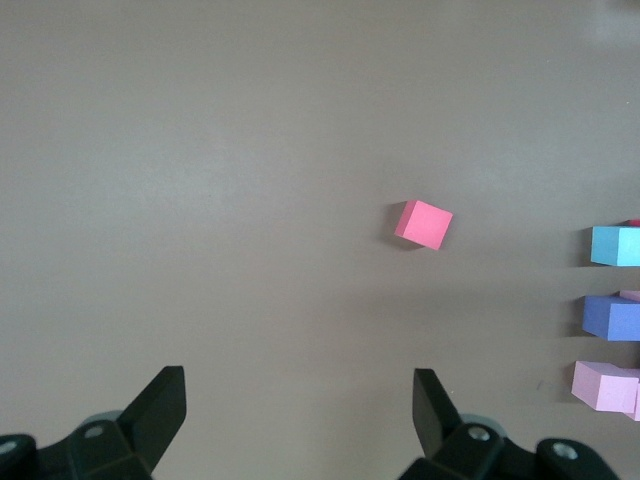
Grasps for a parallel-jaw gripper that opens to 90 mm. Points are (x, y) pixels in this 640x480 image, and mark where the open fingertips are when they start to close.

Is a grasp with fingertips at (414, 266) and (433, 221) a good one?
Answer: No

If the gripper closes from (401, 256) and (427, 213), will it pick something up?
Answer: No

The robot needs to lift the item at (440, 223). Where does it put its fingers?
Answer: [[411, 249], [431, 199]]

